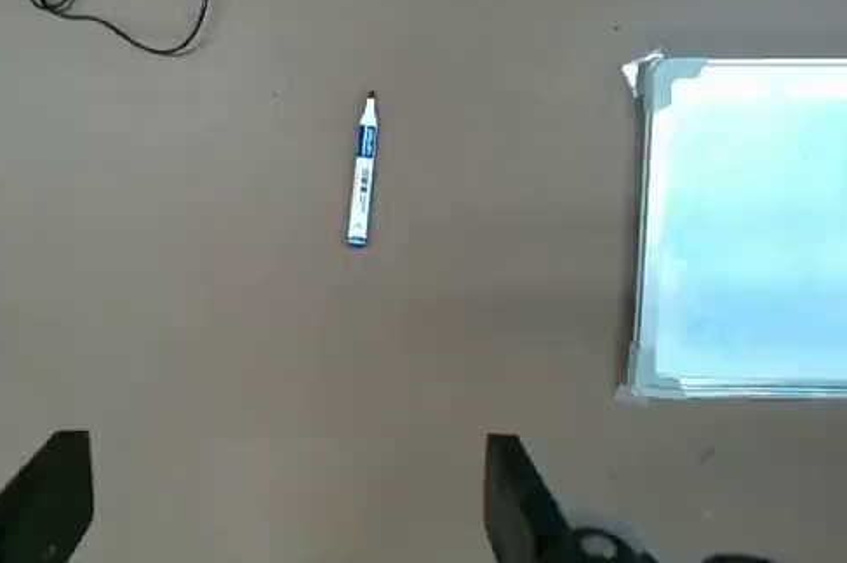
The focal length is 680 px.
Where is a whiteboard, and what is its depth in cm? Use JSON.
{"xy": [771, 223], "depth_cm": 57.7}
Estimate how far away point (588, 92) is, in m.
0.580
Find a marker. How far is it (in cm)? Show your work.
Pixel: (360, 172)
Opposite edges: (357, 247), (372, 92)
Size in the image = sqrt((372 - 357)^2 + (247 - 92)^2) = 156 px
Real size ≈ 13.6 cm
Distance from the camera = focal length * real size / size in the image = 680 * 13.6 / 156 = 59.3 cm
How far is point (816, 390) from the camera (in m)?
0.587
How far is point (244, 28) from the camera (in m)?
0.590
